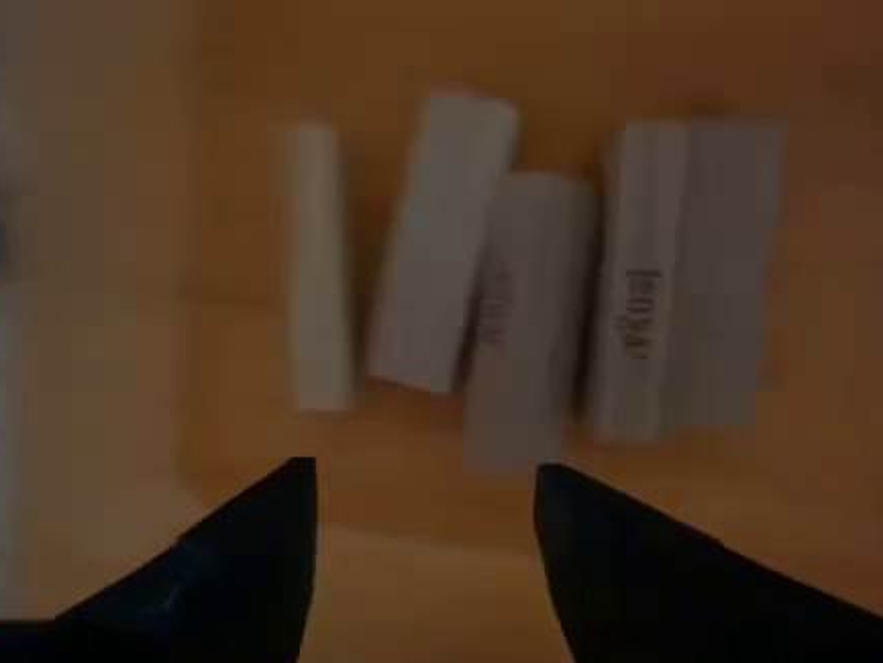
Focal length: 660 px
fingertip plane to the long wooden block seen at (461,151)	3.2 in
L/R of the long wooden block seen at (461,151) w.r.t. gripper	Right
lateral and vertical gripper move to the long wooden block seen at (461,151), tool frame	Right: 0.5 in, then up: 1.9 in
